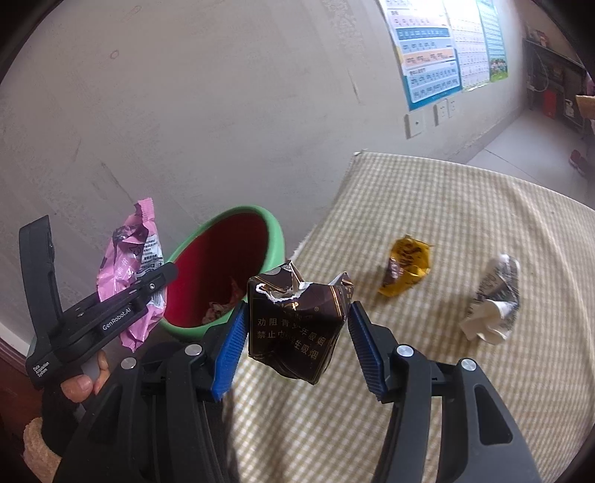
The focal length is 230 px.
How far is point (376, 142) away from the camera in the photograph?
0.603m

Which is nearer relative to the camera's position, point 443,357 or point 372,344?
point 372,344

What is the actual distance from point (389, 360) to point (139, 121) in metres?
0.517

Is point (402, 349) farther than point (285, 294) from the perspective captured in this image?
No

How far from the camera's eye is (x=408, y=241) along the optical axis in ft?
0.727

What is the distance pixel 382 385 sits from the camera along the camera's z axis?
0.197 ft

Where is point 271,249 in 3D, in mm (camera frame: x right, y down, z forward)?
(-34, -1, 291)

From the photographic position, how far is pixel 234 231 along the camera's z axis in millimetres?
424

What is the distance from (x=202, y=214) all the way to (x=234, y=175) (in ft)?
0.402

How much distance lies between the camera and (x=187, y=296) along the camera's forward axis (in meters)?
0.408

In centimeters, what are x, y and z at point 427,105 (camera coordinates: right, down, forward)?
(45.0, -50.6, 58.3)

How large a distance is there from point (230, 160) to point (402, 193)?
36.2 centimetres

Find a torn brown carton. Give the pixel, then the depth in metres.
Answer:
[297, 316], 0.104 metres

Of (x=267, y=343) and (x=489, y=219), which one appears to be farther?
(x=489, y=219)

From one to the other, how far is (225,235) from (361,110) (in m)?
0.474

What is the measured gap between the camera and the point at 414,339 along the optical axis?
7.57 inches

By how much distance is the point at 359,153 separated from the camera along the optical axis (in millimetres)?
408

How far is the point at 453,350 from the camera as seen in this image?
0.168m
